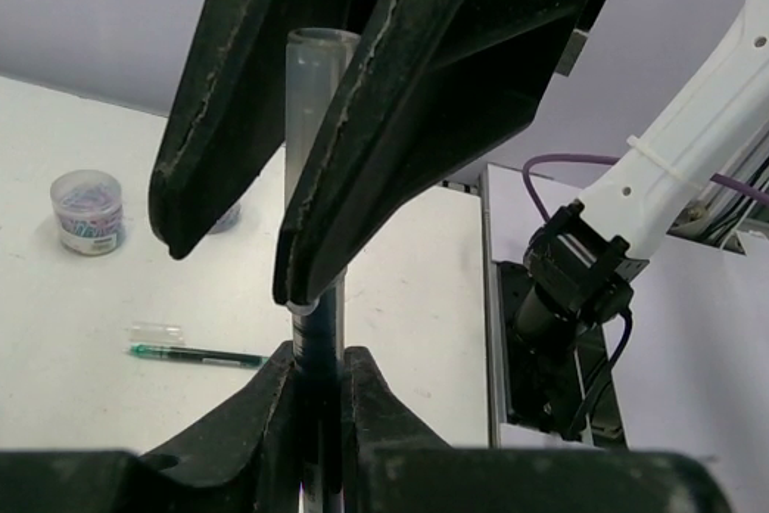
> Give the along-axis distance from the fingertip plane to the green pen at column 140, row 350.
17.6 cm
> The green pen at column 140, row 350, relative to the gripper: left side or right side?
left
